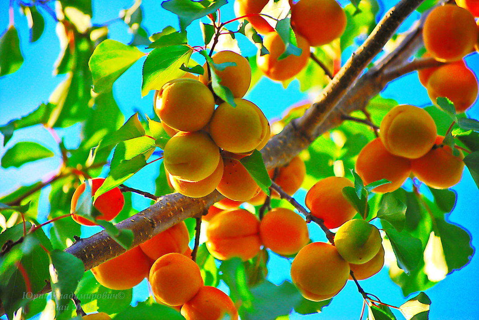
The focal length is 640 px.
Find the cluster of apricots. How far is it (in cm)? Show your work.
Location: (211, 132)
Edge pixels: (211, 191), (213, 55)
Size in the image = sqrt((213 - 211)**2 + (191 - 55)**2) = 136 px
Real size ~ 9.5 cm
Distance = focal length * real size / size in the image = 640 * 9.5 / 136 = 44.7 cm
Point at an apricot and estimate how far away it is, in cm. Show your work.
Location: (319, 271)
Edge pixels: (315, 242), (323, 300)
Size in the image = sqrt((323 - 315)**2 + (300 - 242)**2) = 59 px
Real size ~ 4.6 cm
Distance = focal length * real size / size in the image = 640 * 4.6 / 59 = 49.9 cm
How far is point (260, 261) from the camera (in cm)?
64.9
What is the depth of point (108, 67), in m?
0.52
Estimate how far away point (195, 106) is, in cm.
43.7
